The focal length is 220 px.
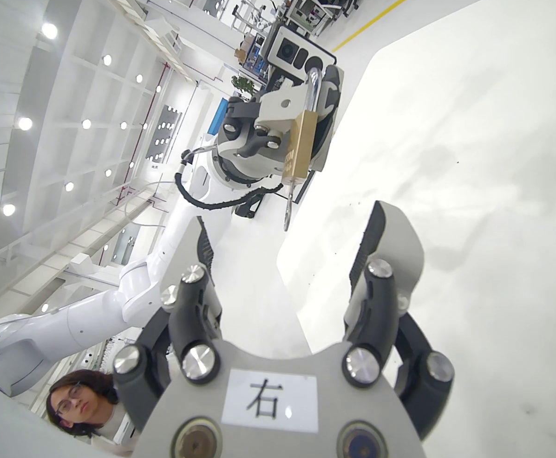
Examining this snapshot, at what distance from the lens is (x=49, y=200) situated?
3.59 metres

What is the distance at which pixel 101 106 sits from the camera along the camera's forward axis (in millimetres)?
3874

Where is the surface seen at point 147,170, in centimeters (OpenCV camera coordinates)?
(-345.4, -158.3, 563.1)

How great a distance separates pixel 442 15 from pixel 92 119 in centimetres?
536.7

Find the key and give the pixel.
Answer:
(288, 208)

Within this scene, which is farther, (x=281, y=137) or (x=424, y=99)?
(x=424, y=99)

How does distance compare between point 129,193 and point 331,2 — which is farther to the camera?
point 129,193

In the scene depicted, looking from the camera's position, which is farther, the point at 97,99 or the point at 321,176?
the point at 97,99

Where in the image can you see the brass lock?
(300, 147)

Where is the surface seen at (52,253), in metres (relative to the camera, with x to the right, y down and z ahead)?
(-4.411, 0.506, 4.020)

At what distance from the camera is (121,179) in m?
5.44

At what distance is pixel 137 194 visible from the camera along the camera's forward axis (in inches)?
218.05

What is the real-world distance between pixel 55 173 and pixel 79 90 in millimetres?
1493

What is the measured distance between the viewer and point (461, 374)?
0.19 meters

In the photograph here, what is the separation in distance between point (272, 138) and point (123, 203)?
6.73 metres

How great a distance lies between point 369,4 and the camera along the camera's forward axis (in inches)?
96.71

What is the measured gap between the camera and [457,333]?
0.20 meters

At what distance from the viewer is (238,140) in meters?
0.21

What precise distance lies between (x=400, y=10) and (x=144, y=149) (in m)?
5.93
